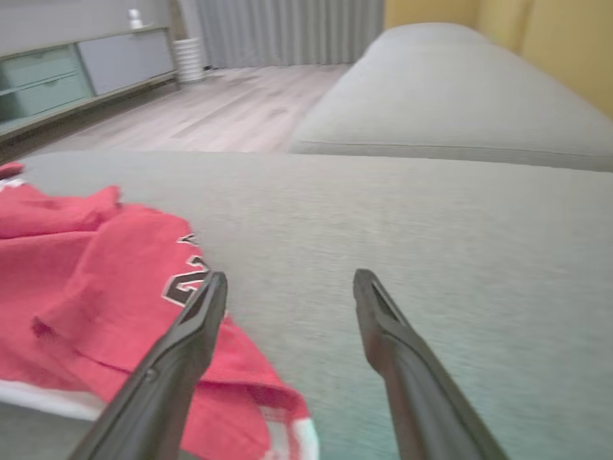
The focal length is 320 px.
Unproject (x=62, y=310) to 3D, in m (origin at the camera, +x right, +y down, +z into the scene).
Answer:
(-0.116, 0.038, 0.138)

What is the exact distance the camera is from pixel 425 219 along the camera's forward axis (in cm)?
23.8

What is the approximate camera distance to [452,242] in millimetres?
214

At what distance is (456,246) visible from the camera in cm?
20.9

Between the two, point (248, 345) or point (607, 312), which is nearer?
point (248, 345)

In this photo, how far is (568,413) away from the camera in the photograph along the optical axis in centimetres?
12.5

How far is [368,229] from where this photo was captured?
0.229m

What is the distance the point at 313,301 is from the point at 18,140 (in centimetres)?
259.6

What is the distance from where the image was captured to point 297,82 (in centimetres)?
274.3

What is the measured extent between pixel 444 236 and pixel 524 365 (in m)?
0.096

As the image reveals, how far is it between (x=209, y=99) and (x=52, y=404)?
8.540ft

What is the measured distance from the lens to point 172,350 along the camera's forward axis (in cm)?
7.3

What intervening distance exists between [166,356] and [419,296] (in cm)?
14.2

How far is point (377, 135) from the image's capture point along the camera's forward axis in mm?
537

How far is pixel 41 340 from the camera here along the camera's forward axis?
0.139 meters

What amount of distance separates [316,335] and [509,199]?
0.202 metres

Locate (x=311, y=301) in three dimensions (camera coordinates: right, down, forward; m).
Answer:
(0.003, 0.040, 0.177)

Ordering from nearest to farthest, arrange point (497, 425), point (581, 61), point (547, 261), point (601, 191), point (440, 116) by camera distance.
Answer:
1. point (497, 425)
2. point (547, 261)
3. point (601, 191)
4. point (440, 116)
5. point (581, 61)

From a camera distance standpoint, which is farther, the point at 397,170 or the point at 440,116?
the point at 440,116

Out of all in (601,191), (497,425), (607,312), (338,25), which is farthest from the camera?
(338,25)

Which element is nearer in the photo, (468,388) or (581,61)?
(468,388)

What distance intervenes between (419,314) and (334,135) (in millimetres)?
440

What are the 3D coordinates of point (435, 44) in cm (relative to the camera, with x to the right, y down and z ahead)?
(47.8, -68.6, 124.0)
